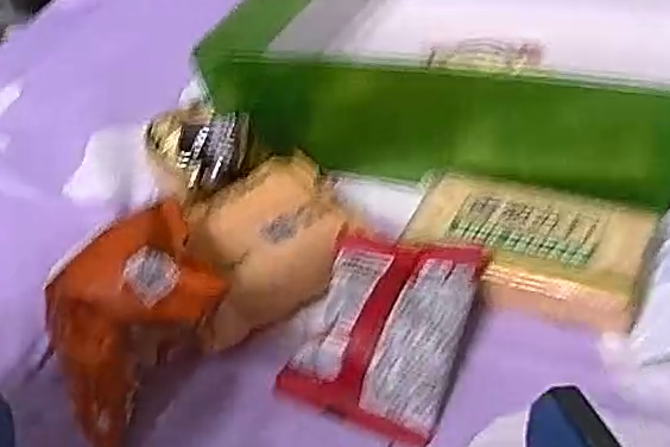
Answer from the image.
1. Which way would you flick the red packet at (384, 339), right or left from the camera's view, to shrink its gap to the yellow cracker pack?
Right
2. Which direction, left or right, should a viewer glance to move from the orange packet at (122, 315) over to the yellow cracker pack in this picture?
Right
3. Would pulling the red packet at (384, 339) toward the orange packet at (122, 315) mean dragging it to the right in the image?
No
